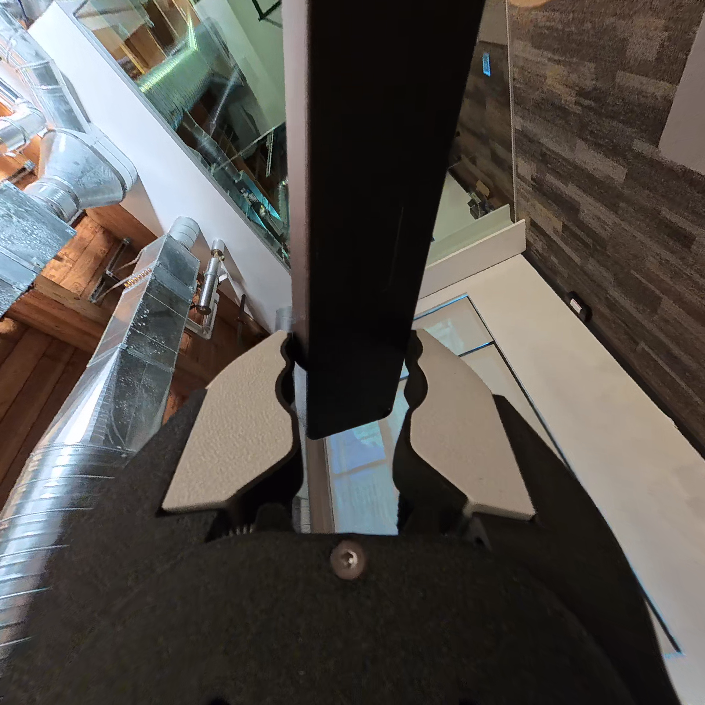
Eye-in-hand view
<question>I'd like to know which is nearer the camera: the spot at pixel <176, 302> or the spot at pixel <504, 363>. Answer in a sentence.</question>
<answer>The spot at pixel <176, 302> is closest.</answer>
<question>I'd like to know which is nearer the camera: the spot at pixel <177, 396> or the spot at pixel <574, 98>. Answer in a sentence.</question>
<answer>The spot at pixel <574, 98> is closest.</answer>
<question>I'd like to know which is nearer the camera: the spot at pixel <434, 458> or the spot at pixel <631, 461>. Answer in a sentence.</question>
<answer>The spot at pixel <434, 458> is closest.</answer>
<question>Straight-line distance, the spot at pixel <176, 302> to the spot at pixel <504, 363>? Use feet. Tell me briefly.</question>
<answer>Estimated: 9.3 ft.</answer>
<question>Compute the depth of the spot at pixel <85, 31> in camera coordinates. Use feet. Answer in a sentence.</question>
<answer>The depth is 5.8 ft.</answer>
<question>How far off is the spot at pixel <631, 461> from the spot at pixel <434, 458>? Use feet. Tell me briefly.</question>
<answer>Around 9.3 ft.</answer>
<question>How far is the spot at pixel <85, 31> from the spot at pixel <177, 396>? Use feet. Answer in a sentence.</question>
<answer>I'd say 7.9 ft.</answer>
